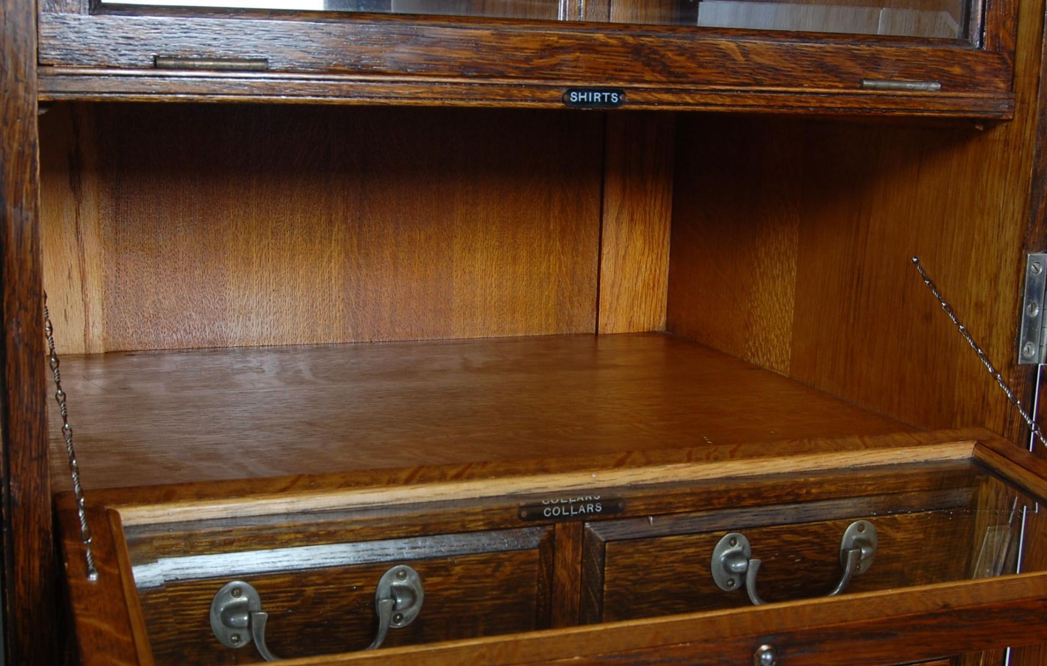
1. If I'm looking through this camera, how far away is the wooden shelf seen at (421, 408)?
4 feet
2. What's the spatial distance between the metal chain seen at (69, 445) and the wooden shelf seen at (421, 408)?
1 foot
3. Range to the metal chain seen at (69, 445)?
3 feet
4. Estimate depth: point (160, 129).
5 feet
